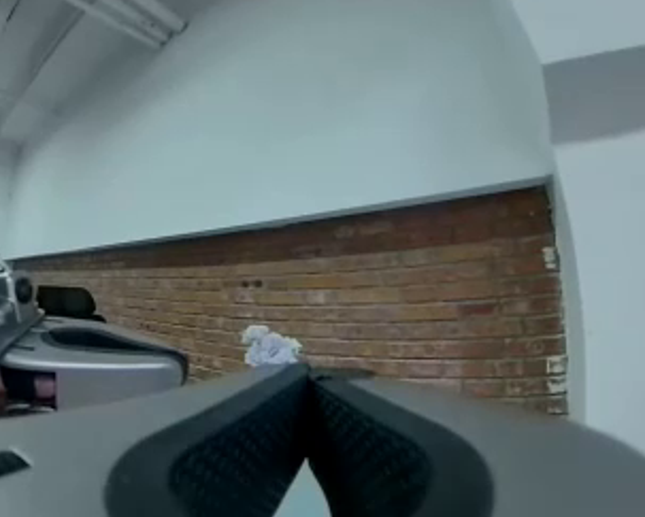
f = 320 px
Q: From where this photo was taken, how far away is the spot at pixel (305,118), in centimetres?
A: About 107.7 centimetres.
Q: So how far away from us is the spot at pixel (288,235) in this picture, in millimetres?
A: The camera is 1242 millimetres from the spot at pixel (288,235).
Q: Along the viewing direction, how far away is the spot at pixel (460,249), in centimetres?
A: About 95.1 centimetres.
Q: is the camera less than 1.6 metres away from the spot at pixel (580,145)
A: yep
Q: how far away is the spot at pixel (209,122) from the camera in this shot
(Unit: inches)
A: Roughly 52.0 inches from the viewpoint.
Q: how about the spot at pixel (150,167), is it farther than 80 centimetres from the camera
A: yep
